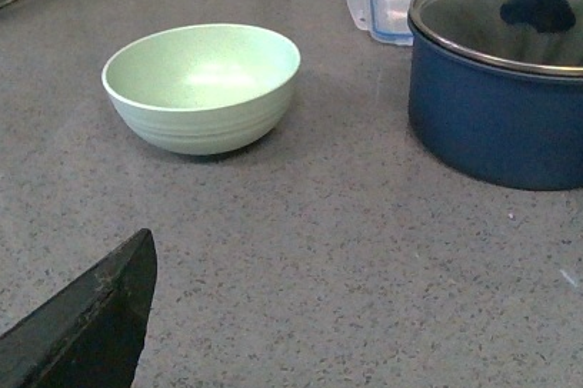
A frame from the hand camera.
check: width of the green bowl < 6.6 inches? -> yes
